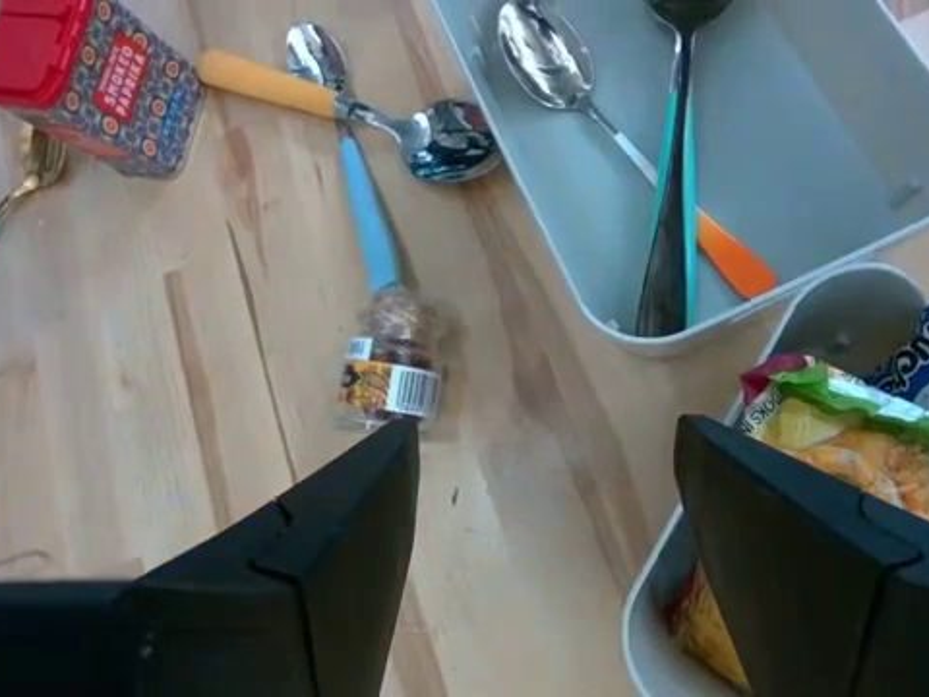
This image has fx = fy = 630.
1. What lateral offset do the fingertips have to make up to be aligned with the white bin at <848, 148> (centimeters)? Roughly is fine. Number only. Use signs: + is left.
-13
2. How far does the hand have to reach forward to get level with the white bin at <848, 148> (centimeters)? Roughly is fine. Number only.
17
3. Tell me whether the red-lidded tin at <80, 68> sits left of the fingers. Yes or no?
Yes.
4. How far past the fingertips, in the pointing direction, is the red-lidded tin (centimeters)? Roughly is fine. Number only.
21
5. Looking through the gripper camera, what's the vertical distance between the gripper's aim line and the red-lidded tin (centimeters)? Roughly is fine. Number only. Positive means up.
+7
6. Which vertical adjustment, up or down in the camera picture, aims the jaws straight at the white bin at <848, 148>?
up
